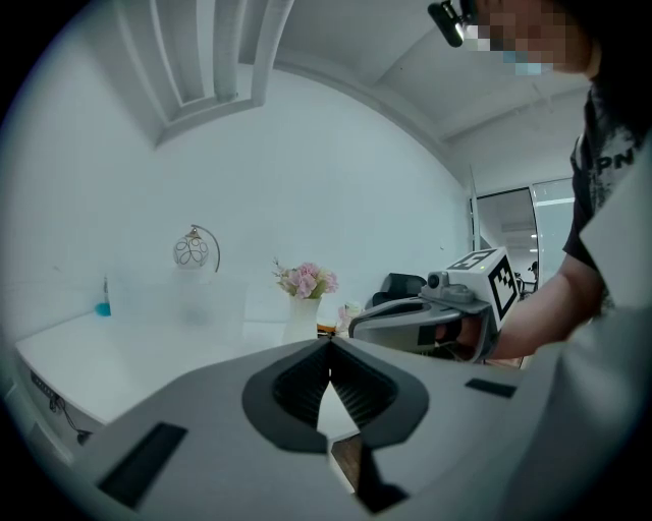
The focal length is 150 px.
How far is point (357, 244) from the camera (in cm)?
90.3
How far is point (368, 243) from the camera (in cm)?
93.9
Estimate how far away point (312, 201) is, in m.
0.789
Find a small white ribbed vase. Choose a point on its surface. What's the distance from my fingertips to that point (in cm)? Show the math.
Where the fingertips would meet: at (337, 331), depth: about 11.0 cm
Small white ribbed vase: at (302, 325), depth: about 32.1 cm
Forward = object depth - fingertip depth = 32.1 - 11.0 = 21.1 cm
Right of the fingertips: about -6.2 cm
Down from the fingertips: about 8.8 cm
Total distance = sqrt(forward^2 + right^2 + down^2) = sqrt(21.1^2 + (-6.2)^2 + 8.8^2) = 23.7 cm
